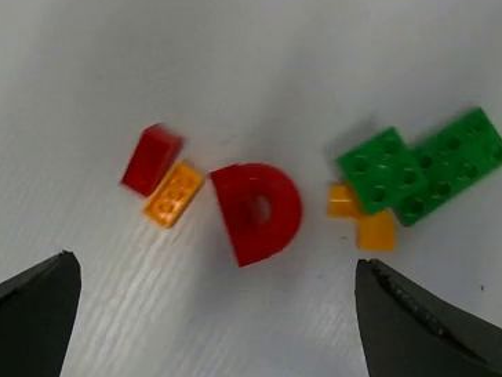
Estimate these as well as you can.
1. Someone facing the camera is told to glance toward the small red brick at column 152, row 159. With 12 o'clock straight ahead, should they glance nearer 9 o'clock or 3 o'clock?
3 o'clock
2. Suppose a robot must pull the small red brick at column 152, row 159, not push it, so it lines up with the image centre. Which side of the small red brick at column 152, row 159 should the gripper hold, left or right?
Right
